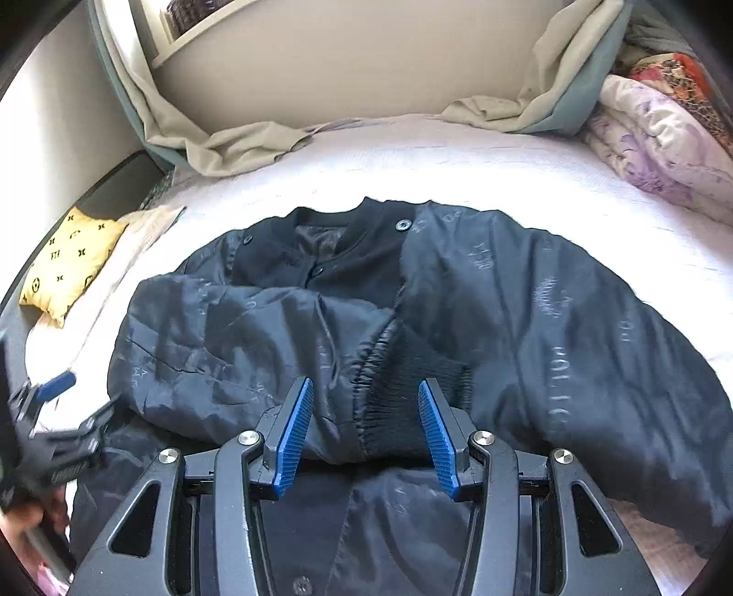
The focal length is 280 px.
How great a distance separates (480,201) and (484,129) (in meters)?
0.34

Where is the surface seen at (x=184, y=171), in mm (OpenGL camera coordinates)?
(-637, 509, -772)

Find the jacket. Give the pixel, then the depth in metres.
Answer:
[229, 330], 0.234 metres

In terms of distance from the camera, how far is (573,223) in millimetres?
250

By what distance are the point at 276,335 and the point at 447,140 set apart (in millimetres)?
510

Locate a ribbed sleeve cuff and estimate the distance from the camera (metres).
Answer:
(412, 358), 0.174 metres

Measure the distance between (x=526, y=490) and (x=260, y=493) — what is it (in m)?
0.08

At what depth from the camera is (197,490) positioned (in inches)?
2.43

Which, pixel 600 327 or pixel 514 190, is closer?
pixel 600 327

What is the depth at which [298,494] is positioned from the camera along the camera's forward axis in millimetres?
153

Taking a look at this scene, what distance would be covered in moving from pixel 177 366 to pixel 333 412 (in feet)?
0.56

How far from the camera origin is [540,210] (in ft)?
0.91

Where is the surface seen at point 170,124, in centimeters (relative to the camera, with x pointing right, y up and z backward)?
(-60.6, 59.9, -58.3)

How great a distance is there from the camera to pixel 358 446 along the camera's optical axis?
0.15 metres

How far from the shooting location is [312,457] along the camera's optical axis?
157mm

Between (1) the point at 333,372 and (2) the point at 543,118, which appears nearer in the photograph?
(1) the point at 333,372

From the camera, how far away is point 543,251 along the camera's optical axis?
19.4 centimetres

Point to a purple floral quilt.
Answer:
[664, 138]

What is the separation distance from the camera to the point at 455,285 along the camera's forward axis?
20.2 cm

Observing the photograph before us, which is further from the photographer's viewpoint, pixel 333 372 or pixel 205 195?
pixel 205 195
